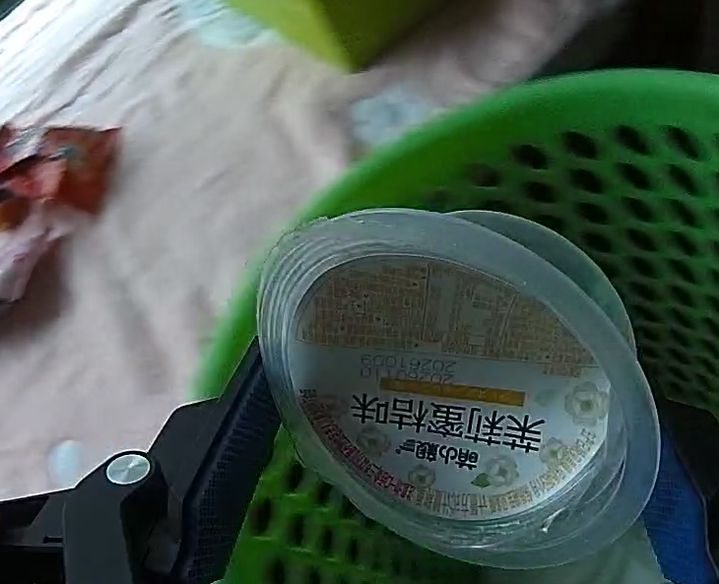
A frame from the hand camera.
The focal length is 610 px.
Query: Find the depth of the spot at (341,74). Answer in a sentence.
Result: Its depth is about 34.2cm.
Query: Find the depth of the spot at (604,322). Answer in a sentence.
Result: Its depth is about 8.4cm.
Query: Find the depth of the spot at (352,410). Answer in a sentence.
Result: Its depth is about 10.6cm.
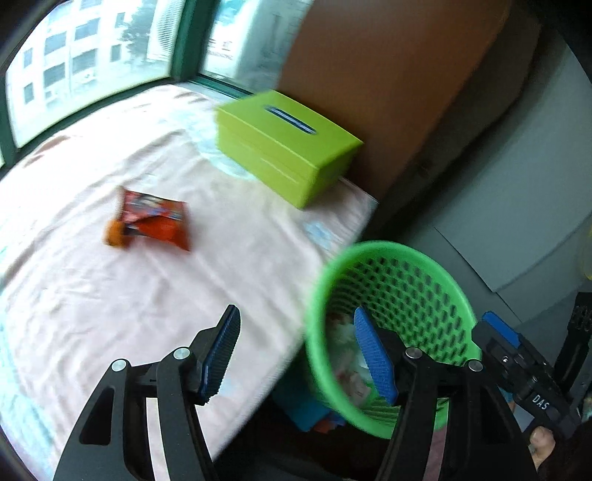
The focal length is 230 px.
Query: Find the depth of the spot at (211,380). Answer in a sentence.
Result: Its depth is about 6.7cm.
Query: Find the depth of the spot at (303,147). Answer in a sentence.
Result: Its depth is about 28.9cm.
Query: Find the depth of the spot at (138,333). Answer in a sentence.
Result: Its depth is about 18.4cm.
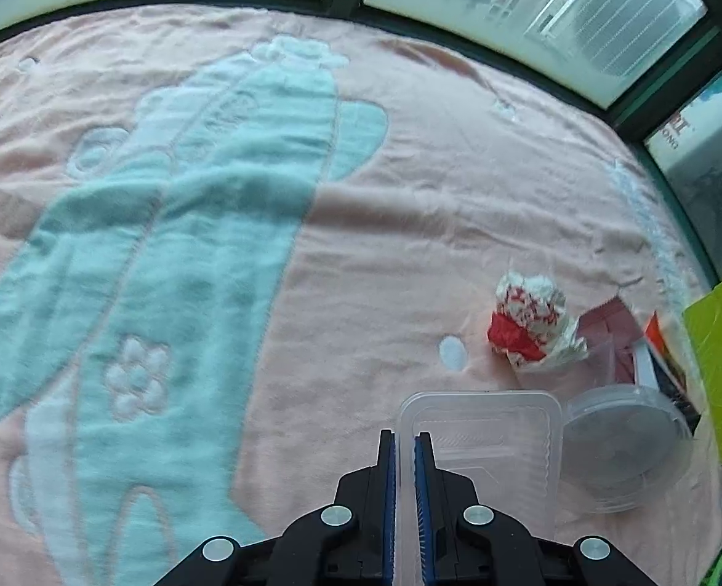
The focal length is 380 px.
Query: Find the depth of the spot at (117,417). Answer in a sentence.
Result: Its depth is about 14.2cm.
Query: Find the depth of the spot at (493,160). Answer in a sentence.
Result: Its depth is about 33.9cm.
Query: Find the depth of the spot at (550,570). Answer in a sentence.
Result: Its depth is about 5.3cm.
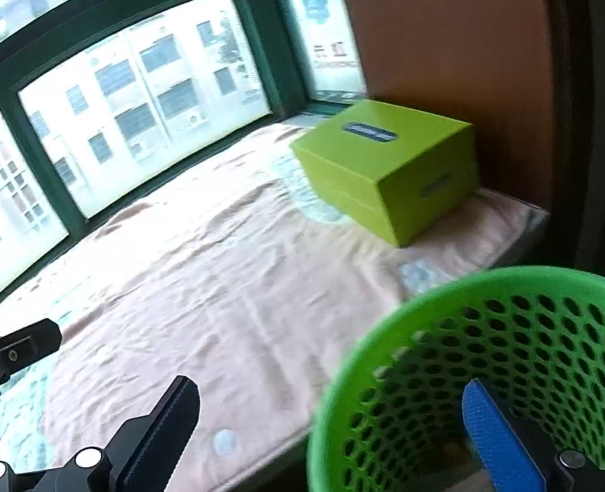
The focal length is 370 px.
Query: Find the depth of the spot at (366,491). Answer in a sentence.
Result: Its depth is about 22.0cm.
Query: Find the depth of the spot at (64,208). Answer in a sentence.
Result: Its depth is about 75.7cm.
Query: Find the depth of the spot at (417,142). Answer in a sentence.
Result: Its depth is about 37.1cm.
